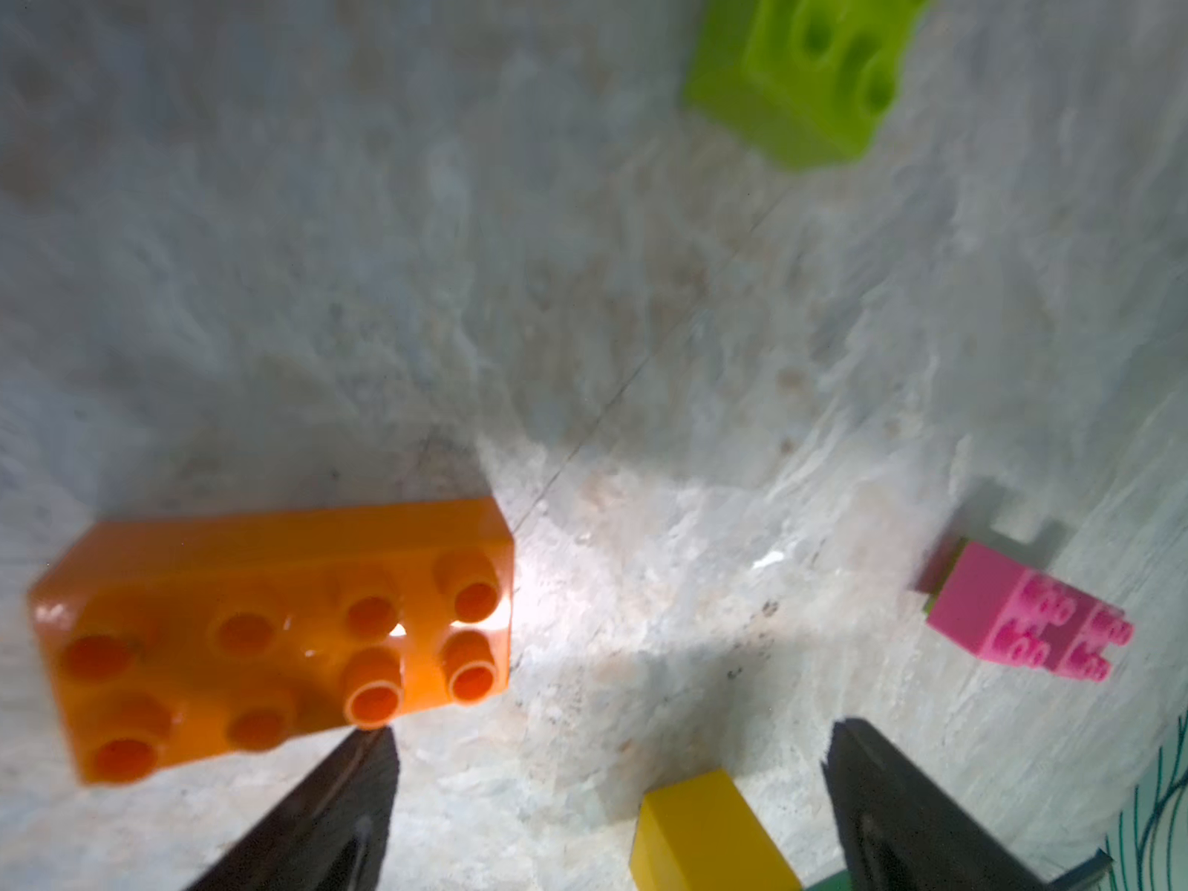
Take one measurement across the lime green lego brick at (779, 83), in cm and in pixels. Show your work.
Physical span ≈ 3.8 cm
Opposite edges: (687, 83), (898, 83)
Span in the image = 898 − 687 = 211 px
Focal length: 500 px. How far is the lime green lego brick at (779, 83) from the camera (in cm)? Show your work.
Depth = focal length × physical span / span in the image = 500 × 3.8 / 211 = 9.0 cm
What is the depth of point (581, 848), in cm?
15.8
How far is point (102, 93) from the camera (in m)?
0.066
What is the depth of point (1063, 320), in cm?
17.2
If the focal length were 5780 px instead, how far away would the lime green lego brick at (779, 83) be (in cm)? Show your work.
Depth = focal length × physical span / span in the image = 5780 × 3.8 / 211 = 104.1 cm
